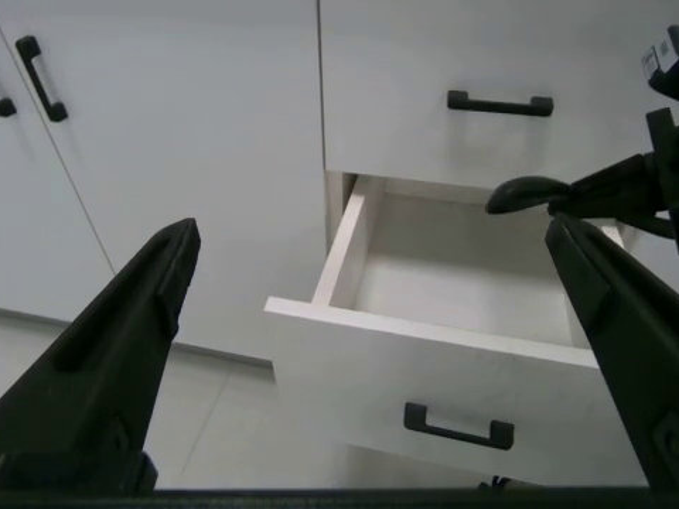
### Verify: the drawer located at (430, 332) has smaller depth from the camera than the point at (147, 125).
Yes.

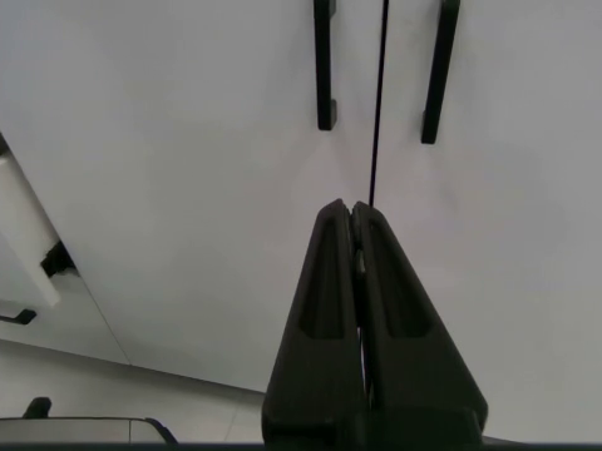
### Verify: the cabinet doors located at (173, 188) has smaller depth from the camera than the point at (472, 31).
No.

